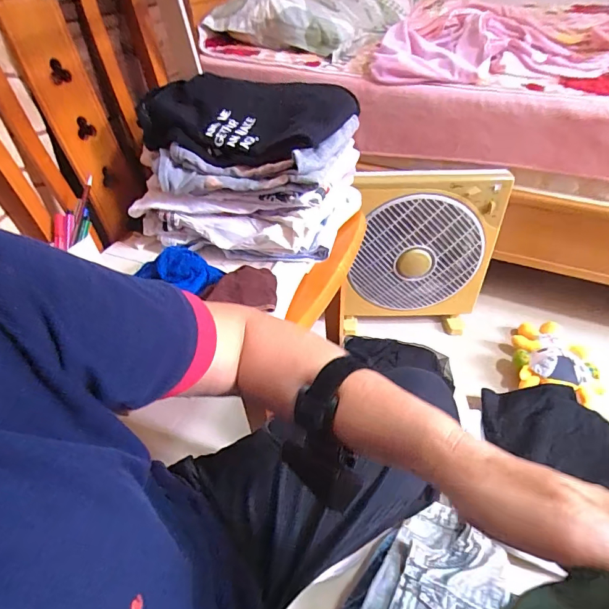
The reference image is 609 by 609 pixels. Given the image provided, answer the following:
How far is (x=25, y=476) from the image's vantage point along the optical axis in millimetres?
200

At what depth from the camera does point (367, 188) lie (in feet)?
2.83

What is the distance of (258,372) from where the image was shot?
0.34 meters

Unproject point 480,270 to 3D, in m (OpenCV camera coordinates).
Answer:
(0.425, -0.081, 0.980)

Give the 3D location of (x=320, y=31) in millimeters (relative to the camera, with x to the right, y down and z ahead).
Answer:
(41, -686, 1021)

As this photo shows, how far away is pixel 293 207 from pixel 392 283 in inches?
19.13

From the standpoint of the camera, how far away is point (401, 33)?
3.334 feet

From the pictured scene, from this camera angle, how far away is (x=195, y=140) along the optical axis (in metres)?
0.58

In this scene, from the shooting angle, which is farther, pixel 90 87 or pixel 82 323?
pixel 90 87

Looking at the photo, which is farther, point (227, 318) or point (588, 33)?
point (588, 33)

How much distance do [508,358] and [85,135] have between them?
1009 mm

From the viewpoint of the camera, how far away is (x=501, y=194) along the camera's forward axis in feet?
2.79

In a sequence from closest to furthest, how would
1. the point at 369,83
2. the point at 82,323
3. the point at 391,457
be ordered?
the point at 82,323 < the point at 391,457 < the point at 369,83

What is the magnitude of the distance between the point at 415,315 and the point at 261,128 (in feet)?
2.18

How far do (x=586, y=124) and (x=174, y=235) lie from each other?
83.3 centimetres

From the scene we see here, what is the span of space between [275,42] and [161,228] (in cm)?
75.6

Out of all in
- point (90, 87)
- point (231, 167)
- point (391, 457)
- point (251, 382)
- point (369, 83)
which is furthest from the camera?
point (369, 83)

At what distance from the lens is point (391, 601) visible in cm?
59.9

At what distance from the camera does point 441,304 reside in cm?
104.9

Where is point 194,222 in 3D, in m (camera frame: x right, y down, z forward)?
(-0.165, -0.123, 0.611)

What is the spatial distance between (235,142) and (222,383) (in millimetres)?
368

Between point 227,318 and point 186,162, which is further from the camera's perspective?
point 186,162

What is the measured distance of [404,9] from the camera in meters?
1.46
